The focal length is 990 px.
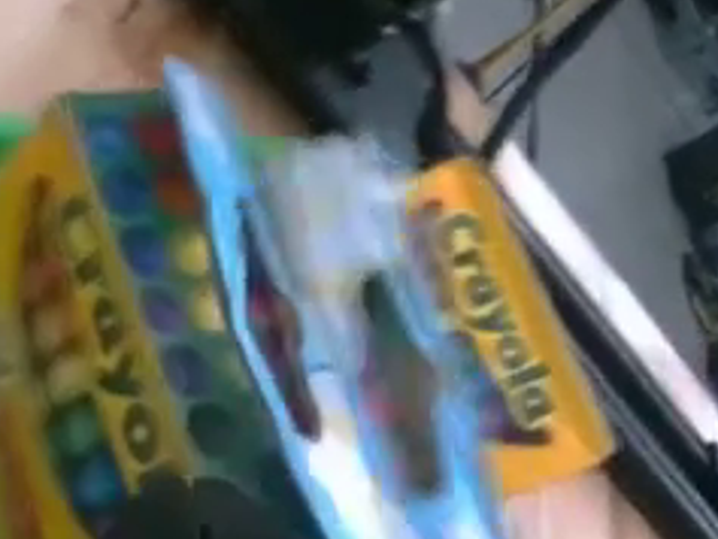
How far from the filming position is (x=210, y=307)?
142 millimetres

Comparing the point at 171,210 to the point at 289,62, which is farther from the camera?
the point at 289,62

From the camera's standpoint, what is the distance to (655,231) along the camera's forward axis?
4.029 m

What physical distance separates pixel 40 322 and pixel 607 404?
38.4 cm

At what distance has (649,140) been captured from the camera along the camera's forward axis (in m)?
4.505

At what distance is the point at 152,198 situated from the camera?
144mm

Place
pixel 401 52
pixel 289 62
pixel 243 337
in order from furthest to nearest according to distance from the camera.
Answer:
pixel 401 52
pixel 289 62
pixel 243 337

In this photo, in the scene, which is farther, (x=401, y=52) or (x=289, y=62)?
(x=401, y=52)

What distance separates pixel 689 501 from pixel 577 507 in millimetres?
93

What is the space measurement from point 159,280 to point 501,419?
3.84 inches

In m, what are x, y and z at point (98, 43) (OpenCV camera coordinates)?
(-0.083, -0.073, 0.309)

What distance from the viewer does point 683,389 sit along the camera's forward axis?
0.605 meters

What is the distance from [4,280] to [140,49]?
0.651ft

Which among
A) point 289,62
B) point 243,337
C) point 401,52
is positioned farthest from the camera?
point 401,52

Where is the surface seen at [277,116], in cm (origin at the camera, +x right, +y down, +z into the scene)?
(-3.2, -5.8, 38.2)

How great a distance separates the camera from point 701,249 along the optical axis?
431.3 centimetres

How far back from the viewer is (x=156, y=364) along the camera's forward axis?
131mm

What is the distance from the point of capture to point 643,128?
4481mm

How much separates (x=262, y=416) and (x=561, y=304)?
1.263 ft

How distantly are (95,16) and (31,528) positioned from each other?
8.55 inches

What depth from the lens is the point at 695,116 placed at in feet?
15.520

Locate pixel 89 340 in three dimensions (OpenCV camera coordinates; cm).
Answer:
(-3.9, 1.0, 13.7)
